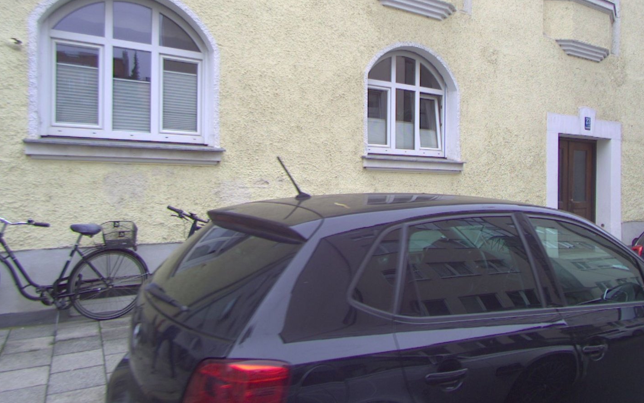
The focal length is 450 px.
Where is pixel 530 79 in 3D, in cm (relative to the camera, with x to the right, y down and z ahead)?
(378, -212, 788)

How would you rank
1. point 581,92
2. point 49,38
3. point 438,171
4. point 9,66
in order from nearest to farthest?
point 9,66, point 49,38, point 438,171, point 581,92

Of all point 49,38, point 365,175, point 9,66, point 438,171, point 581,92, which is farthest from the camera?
point 581,92

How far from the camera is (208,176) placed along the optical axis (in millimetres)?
5212

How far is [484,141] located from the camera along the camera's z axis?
733 centimetres

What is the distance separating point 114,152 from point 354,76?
3.17 metres

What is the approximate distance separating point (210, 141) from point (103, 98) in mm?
1175

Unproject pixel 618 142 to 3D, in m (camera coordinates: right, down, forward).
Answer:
(6.34, -1.20, 9.26)

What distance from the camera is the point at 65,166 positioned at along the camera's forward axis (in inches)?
178

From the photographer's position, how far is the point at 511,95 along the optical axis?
761 cm

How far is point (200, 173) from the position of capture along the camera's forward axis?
5149 millimetres

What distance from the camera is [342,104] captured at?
600 cm

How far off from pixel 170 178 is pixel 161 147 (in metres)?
0.34

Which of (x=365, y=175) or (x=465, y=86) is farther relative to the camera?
(x=465, y=86)

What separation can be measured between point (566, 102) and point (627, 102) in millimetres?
2260

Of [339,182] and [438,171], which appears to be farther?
[438,171]

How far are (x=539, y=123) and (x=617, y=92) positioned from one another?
2.74 metres

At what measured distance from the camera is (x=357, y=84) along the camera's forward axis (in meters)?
6.08

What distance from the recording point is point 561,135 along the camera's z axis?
8660 millimetres

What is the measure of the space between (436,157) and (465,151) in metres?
0.52

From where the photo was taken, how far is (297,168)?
5737 millimetres

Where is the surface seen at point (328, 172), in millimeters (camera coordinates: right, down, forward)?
(93, -368, 5934)

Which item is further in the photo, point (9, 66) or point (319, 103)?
point (319, 103)
